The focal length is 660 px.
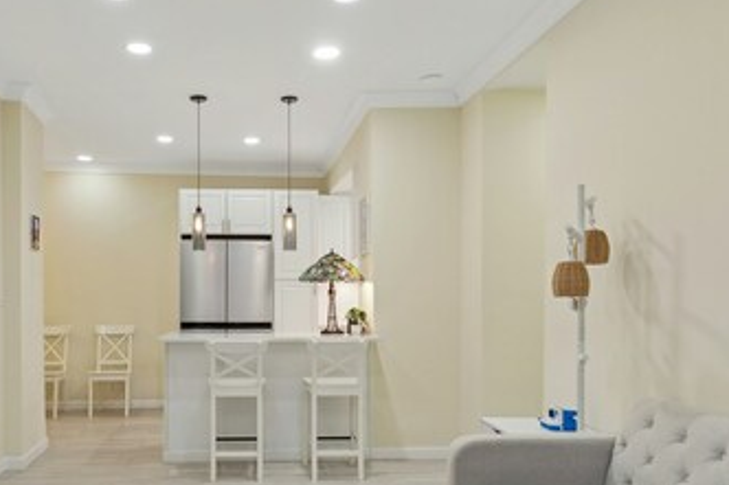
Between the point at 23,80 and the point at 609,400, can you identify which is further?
the point at 23,80

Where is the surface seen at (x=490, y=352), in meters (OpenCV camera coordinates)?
(0.84, 0.77, 4.72)

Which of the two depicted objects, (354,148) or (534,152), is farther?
(354,148)

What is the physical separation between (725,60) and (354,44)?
2121mm

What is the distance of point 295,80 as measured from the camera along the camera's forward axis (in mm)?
4722

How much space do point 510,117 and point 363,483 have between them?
2746mm

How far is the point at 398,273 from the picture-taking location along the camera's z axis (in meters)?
5.14

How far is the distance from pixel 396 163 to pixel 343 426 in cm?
207

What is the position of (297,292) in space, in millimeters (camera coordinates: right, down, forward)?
(-666, 489, 6275)

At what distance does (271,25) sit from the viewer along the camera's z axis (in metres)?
3.71

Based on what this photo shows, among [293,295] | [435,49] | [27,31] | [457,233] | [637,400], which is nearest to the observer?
[637,400]

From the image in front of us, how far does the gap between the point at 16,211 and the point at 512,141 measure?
3.63 m

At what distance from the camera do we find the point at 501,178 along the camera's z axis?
192 inches

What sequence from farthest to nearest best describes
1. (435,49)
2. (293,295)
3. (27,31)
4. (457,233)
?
(293,295) > (457,233) > (435,49) > (27,31)

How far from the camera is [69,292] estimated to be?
7033 mm

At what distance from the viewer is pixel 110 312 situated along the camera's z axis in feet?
23.4

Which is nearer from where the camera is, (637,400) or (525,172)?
(637,400)

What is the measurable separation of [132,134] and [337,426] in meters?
3.31

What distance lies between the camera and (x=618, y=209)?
3.18 metres

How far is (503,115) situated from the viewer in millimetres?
4907

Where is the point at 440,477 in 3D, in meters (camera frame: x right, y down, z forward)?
(0.50, 1.63, 4.64)

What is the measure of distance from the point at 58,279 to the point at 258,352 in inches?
148

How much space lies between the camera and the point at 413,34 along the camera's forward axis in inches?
158
